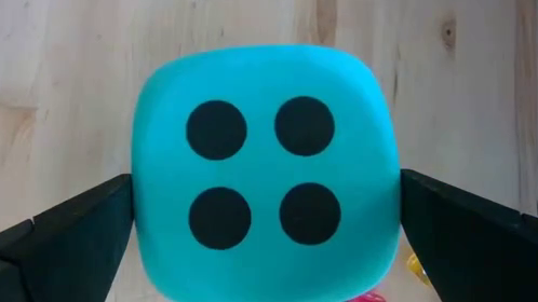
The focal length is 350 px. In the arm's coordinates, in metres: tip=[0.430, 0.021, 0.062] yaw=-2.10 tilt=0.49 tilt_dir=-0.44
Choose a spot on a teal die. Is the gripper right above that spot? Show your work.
Teal die: pixel (266, 179)
Going straight down, the gripper lands at: (274, 191)
Gap right in the picture ≈ -0.003 m
Gap up in the picture ≈ 0.003 m
Picture right, in the arm's axes = (cos(yaw), sin(yaw)) = (cos(-2.10), sin(-2.10)) = (-0.505, -0.863)
Picture up, in the arm's axes = (-sin(yaw), cos(yaw)) = (0.863, -0.505)
Move = gap right × picture right + gap up × picture up = -0.003 × (-0.505, -0.863) + 0.003 × (0.863, -0.505) = (0.004, 0.001) m
Goal = tip + move = (0.430, 0.021) + (0.004, 0.001) = (0.434, 0.022) m
Distance to move = √(0.004² + 0.001²) = 0.004 m
Lined up (within 0.02 m)? 0.004 < 0.02, so yes
